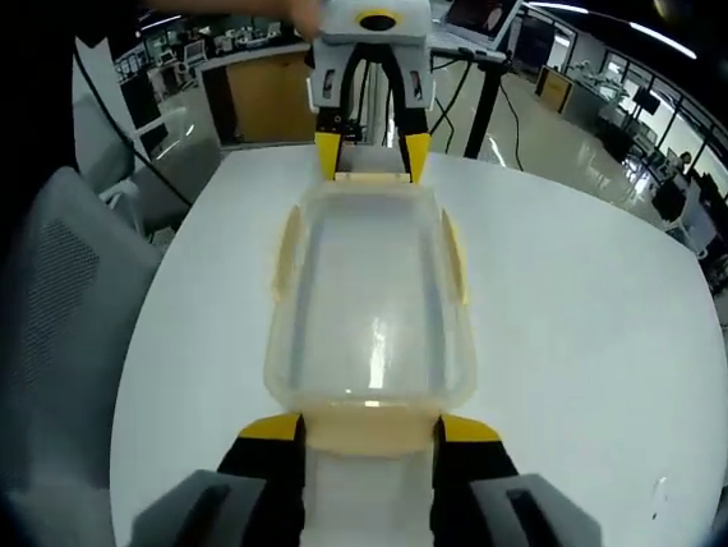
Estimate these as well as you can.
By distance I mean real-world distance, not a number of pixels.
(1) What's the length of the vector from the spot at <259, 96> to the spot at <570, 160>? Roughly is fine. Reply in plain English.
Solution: Around 284 cm.
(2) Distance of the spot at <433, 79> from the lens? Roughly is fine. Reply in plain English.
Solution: Its depth is about 17 cm.
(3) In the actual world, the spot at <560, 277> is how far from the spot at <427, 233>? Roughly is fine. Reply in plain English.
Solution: I get 16 cm.
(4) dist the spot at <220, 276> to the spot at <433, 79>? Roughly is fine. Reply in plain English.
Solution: About 25 cm.
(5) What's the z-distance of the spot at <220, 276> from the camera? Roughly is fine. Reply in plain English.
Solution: It's roughly 22 cm from the lens.
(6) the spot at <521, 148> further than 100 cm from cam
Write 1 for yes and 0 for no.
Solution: 1
